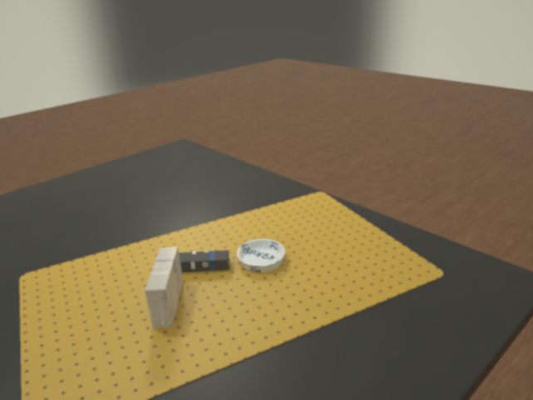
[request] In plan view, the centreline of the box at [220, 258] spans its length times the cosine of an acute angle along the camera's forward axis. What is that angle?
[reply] 89°
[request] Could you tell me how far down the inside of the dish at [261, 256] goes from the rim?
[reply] 1.0 centimeters
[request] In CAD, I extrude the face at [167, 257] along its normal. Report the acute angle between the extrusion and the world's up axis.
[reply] 0°
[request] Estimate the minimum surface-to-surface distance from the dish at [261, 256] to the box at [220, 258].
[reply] 1.2 centimeters
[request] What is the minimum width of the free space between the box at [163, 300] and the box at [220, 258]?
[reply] 1.9 centimeters
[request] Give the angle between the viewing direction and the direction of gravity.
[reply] 63°
